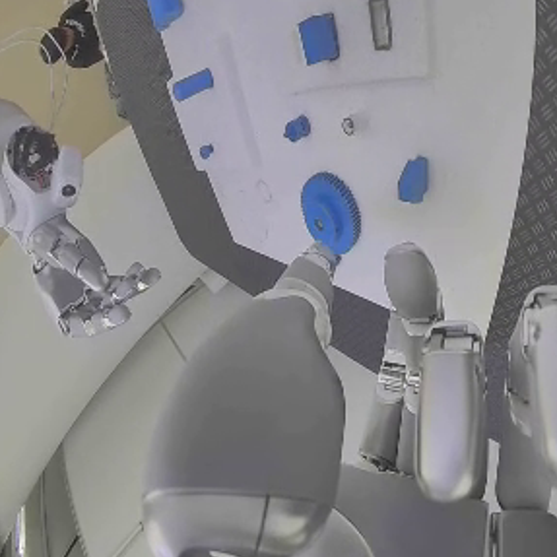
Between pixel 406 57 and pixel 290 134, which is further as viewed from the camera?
pixel 290 134

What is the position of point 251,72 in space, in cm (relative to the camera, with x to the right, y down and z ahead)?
(-3.0, -13.9, 20.5)

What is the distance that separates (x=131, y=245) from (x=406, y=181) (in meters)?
1.73

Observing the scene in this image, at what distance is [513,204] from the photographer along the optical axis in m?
0.10

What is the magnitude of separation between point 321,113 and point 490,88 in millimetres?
113

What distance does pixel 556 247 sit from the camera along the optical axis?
9.2 cm

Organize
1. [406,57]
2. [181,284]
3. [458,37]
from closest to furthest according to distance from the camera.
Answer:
[458,37] < [406,57] < [181,284]

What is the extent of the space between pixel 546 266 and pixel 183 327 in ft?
5.10

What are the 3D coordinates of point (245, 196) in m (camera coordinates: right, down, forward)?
(-0.042, -0.079, 0.324)

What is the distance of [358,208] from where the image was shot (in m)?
0.20

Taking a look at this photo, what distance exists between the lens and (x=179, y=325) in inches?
58.69

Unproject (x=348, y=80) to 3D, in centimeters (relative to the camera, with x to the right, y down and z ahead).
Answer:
(3.7, -9.8, 14.3)

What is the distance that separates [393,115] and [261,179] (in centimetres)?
16.6

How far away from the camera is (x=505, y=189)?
0.10 m

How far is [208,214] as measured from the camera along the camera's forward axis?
0.47 m

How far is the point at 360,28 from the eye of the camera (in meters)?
0.12

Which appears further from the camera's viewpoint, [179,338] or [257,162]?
[179,338]

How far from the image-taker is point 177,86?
0.22 m

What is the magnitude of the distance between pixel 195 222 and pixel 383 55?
495 mm

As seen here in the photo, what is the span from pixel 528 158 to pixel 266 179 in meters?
0.23

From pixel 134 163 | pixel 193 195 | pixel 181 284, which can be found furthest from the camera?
pixel 181 284

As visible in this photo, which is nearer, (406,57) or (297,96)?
(406,57)

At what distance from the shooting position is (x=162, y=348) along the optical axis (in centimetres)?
140.8
